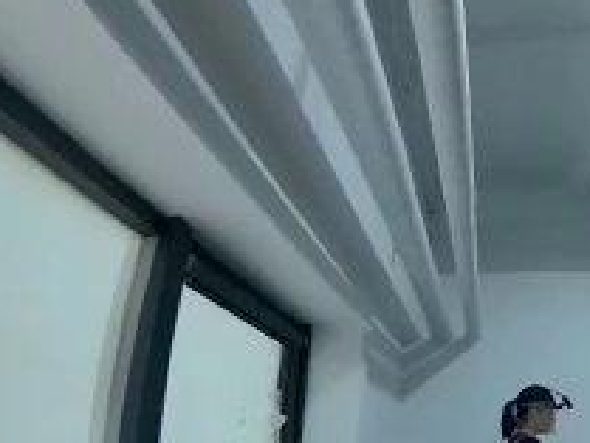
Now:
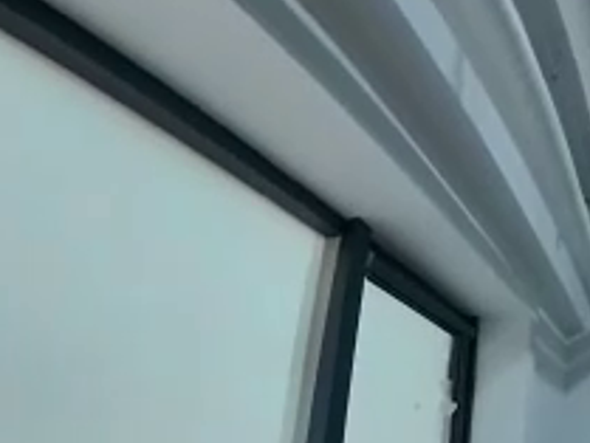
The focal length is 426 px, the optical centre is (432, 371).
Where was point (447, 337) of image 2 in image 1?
[277, 346]
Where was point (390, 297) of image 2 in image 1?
[212, 303]
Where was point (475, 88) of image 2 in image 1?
[317, 91]
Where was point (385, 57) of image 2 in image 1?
[224, 46]
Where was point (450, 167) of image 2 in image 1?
[284, 170]
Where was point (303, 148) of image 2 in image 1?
[121, 136]
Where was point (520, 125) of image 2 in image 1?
[360, 134]
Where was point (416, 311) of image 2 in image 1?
[242, 319]
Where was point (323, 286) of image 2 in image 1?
[137, 289]
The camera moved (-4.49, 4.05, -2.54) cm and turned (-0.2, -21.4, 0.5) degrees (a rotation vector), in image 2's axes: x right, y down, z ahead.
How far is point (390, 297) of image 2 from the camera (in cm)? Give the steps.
In image 1: (212, 303)
Lens distortion: too large to triangulate
Depth by eye: about 153.9 cm
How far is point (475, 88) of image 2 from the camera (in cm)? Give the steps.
In image 1: (317, 91)
Lens distortion: too large to triangulate
Depth by eye: about 98.8 cm
